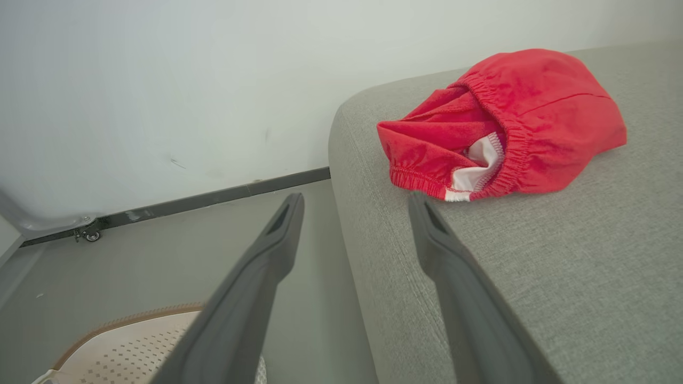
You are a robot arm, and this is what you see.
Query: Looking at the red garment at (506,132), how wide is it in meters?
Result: 0.119 m
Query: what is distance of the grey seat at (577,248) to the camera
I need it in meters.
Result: 0.178 m
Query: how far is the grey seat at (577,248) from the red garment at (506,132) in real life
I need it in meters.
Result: 0.095 m
